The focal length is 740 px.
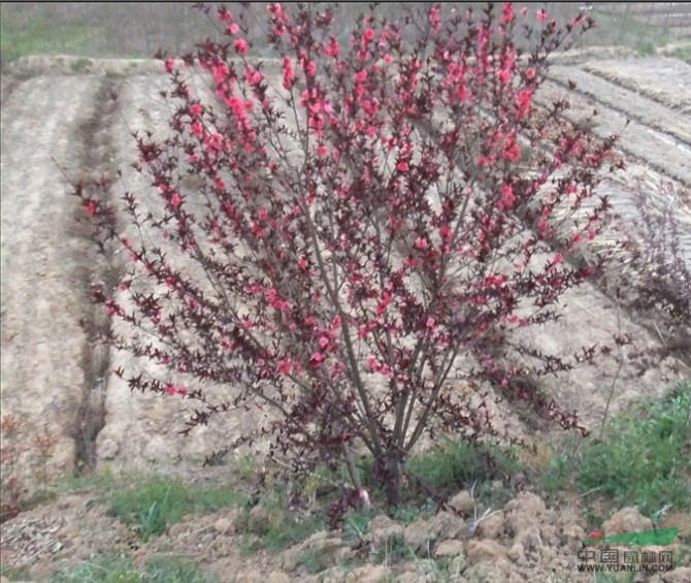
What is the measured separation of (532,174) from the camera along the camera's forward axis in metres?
4.58

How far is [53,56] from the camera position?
19203 millimetres

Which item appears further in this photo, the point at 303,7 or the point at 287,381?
the point at 287,381

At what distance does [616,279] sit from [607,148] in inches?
144

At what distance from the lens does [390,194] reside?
4043mm

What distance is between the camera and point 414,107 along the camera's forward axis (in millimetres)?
4340

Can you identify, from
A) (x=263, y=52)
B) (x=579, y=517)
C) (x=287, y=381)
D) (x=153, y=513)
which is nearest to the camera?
(x=579, y=517)

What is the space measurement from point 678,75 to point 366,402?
4.32 meters

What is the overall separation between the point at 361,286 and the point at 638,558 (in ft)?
6.05

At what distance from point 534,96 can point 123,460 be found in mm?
4773

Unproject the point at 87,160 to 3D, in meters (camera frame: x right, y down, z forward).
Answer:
(-4.55, -2.31, 13.07)

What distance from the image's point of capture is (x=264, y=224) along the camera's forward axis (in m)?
4.44

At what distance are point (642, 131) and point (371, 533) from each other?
478 cm

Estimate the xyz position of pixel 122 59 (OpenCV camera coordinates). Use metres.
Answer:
(-5.72, -5.95, 19.02)

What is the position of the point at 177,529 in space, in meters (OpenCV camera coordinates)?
(-1.11, 1.58, 4.92)

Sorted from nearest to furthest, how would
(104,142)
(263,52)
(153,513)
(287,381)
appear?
(153,513) < (287,381) < (104,142) < (263,52)

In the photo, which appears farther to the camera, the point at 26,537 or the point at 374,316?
the point at 26,537

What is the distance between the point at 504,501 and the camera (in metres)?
4.30

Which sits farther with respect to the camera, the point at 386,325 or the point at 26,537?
the point at 26,537

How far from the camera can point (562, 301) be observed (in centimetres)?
779

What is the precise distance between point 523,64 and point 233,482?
12.5ft

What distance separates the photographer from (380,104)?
15.5ft

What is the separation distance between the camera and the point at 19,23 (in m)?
21.2
